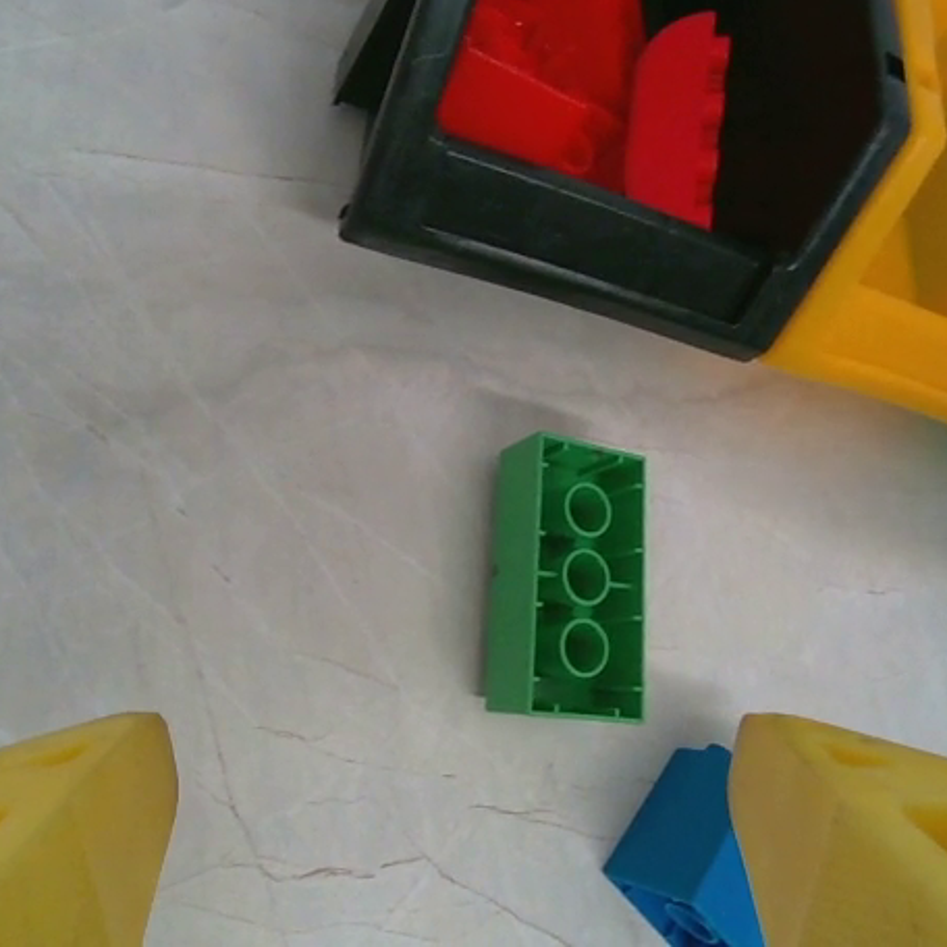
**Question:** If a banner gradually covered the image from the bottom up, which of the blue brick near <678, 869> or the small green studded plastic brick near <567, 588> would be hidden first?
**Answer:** the blue brick

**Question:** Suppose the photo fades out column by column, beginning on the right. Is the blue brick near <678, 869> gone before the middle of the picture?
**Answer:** yes

